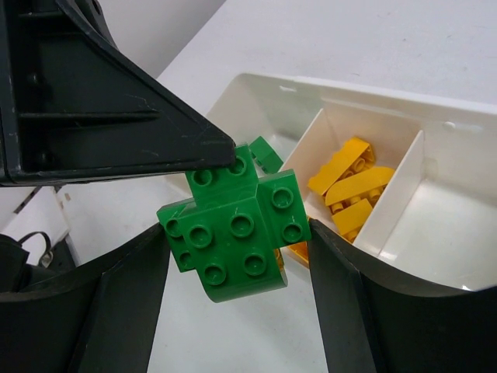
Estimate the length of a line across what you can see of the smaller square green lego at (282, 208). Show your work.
Real span ≈ 3.0 cm
Endpoints: (273, 175), (293, 243)
Span in pixels = √((293 − 273)² + (243 − 175)²) = 71 px
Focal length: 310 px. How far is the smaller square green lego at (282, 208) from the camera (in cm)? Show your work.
Depth = focal length × real span ÷ span in pixels = 310 × 3.0 ÷ 71 = 13.1 cm
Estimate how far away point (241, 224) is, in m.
0.12
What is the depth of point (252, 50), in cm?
49.2
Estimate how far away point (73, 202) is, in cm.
54.4
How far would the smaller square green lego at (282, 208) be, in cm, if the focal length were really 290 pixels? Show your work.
Depth = focal length × real span ÷ span in pixels = 290 × 3.0 ÷ 71 = 12.3 cm
